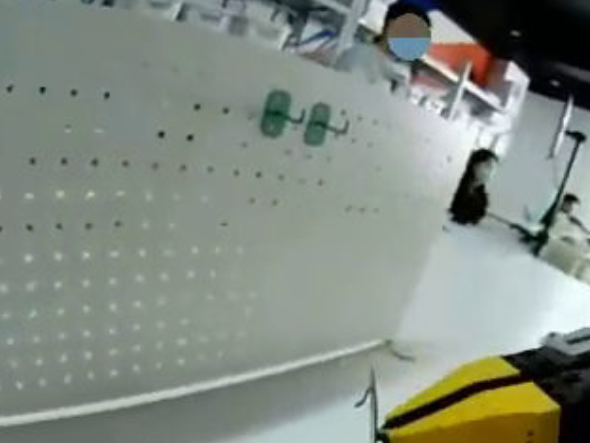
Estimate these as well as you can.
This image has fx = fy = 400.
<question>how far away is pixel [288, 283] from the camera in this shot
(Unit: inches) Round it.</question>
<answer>18 inches.</answer>
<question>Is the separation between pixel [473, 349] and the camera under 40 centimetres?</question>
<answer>No.</answer>
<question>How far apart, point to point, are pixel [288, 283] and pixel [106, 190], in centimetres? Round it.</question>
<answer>24 centimetres.</answer>
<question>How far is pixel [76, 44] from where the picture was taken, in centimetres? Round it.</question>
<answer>24 centimetres.</answer>
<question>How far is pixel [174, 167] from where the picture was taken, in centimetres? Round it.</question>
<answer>33 centimetres.</answer>
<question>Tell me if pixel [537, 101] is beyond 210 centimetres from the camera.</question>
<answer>Yes.</answer>
